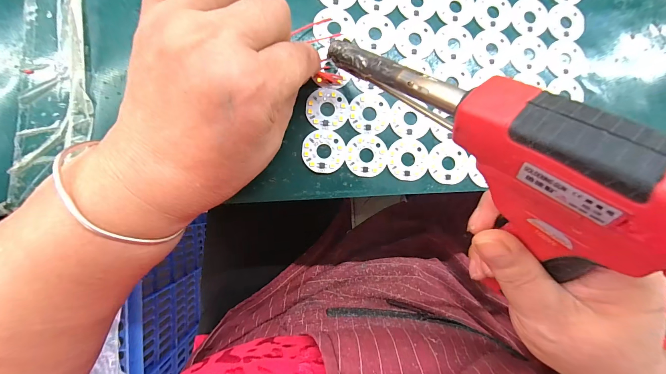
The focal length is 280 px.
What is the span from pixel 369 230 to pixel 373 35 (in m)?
0.22

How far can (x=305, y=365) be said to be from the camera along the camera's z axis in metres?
0.17

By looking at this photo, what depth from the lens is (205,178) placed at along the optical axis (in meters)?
0.14

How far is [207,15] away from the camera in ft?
0.41

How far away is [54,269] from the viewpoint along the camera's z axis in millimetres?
135

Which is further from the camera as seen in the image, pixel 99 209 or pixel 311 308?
pixel 311 308

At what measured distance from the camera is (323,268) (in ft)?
1.01

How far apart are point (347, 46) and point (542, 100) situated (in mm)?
107

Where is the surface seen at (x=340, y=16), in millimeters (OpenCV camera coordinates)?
(5, -127, 208)

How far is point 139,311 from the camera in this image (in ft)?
1.52

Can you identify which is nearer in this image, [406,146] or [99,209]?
[99,209]

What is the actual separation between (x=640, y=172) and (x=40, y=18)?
0.33 meters

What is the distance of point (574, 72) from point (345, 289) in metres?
0.27

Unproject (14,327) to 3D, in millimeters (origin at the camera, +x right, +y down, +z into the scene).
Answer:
(-154, 68, 136)

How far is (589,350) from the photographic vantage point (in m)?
0.14

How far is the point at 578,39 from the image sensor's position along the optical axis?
22.5 cm

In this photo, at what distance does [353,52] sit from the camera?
164mm

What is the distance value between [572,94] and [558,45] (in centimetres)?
4.1

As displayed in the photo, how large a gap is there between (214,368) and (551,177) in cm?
20.2

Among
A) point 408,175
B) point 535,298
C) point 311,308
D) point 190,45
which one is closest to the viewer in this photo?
point 190,45

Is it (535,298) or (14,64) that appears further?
(14,64)

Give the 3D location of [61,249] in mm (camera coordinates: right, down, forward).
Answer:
(-130, 30, 135)

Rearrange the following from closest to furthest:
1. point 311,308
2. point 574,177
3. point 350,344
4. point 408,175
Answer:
1. point 574,177
2. point 350,344
3. point 408,175
4. point 311,308
